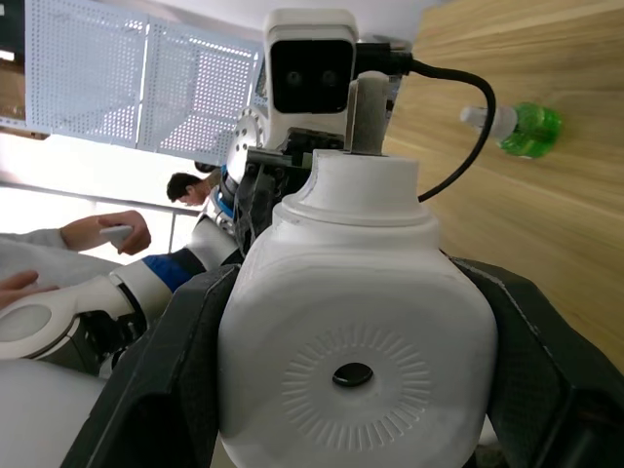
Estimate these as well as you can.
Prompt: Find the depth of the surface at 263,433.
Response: about 7.8 centimeters

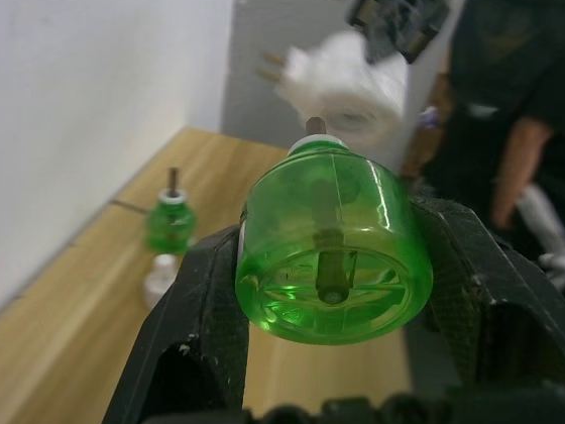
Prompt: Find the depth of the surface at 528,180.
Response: about 86.9 centimeters

